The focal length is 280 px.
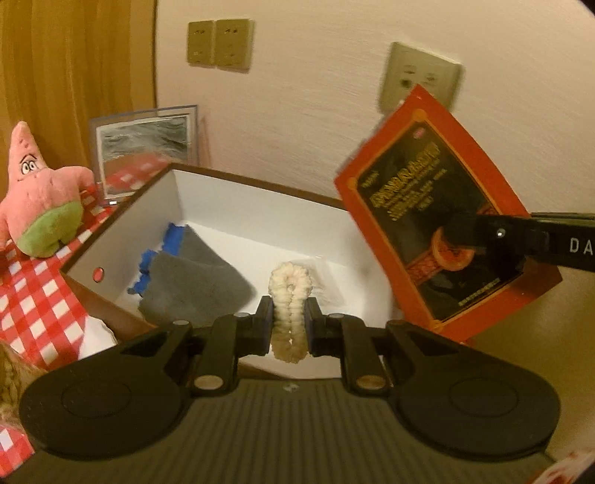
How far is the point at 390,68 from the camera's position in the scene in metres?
0.26

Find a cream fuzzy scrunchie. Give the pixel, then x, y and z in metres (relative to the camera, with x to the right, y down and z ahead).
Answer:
(290, 298), at (0.000, 0.034, 0.148)

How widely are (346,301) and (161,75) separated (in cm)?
60.2

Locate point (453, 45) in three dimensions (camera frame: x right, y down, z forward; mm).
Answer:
(172, -201, 203)

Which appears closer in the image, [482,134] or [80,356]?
[482,134]

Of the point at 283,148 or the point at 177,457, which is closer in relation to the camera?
the point at 177,457

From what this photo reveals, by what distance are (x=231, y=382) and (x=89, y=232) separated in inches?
19.94

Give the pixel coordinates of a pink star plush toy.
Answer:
(37, 197)

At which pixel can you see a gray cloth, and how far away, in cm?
(197, 283), 32.4 cm

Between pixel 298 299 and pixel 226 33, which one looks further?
pixel 226 33

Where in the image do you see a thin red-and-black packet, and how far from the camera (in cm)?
[439, 231], 16.3 cm

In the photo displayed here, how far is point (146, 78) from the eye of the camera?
1.651 feet

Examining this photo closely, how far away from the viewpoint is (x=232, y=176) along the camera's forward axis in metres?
0.39

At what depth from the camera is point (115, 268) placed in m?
0.32

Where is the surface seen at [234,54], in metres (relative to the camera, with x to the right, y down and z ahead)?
(-0.089, -0.288, 0.369)

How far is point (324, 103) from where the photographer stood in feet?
1.11

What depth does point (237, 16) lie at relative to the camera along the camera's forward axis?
0.33 meters

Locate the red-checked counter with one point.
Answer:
(34,305)

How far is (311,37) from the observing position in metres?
0.29

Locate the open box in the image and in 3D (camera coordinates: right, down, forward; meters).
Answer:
[208, 223], at (-0.139, -0.020, 0.460)

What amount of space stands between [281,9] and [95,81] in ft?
1.33

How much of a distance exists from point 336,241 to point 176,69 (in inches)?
18.64

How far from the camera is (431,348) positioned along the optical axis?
3.08 inches
